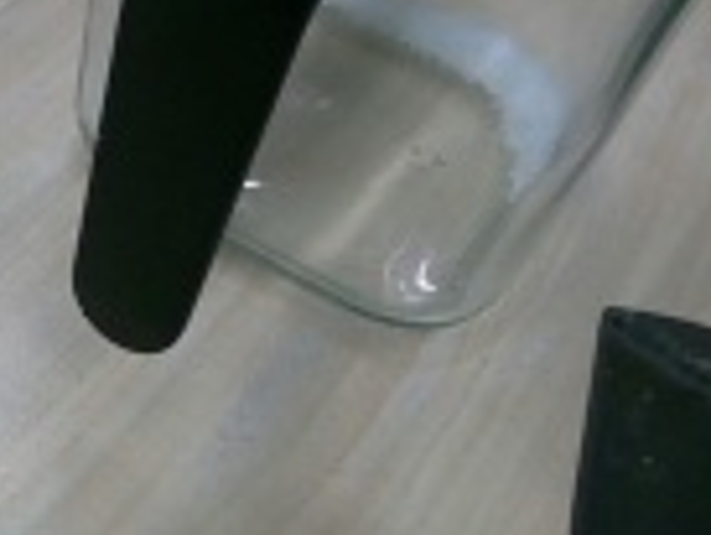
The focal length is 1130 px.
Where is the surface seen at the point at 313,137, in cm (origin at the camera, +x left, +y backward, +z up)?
(0.6, -15.1, 1.7)

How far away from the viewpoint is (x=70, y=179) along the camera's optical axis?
17.6 cm

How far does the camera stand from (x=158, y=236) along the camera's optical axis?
12.9 cm

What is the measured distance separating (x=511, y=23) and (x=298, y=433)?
6.1cm

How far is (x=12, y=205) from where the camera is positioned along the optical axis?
0.556 ft

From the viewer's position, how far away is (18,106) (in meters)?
0.18

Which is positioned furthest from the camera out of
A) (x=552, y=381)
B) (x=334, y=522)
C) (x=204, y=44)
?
(x=552, y=381)

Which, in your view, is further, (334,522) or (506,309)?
(506,309)

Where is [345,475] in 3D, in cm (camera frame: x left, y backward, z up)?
(0.2, -15.8, -2.8)

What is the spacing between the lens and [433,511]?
6.25 inches

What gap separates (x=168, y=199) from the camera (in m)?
0.12

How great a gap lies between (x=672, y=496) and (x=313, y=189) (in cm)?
7.6

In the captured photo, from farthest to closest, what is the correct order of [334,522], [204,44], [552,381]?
1. [552,381]
2. [334,522]
3. [204,44]

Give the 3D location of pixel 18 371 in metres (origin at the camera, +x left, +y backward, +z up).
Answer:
(0.047, -0.152, -0.015)

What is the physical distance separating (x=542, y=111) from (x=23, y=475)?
3.13 inches

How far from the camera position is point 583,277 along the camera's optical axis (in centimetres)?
19.4

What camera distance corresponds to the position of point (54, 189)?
0.570 feet

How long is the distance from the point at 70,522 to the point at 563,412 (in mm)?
75

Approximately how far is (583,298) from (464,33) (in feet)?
0.22

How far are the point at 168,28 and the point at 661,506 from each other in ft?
0.20

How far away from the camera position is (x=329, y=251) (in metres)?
0.16

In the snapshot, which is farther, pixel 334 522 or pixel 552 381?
pixel 552 381
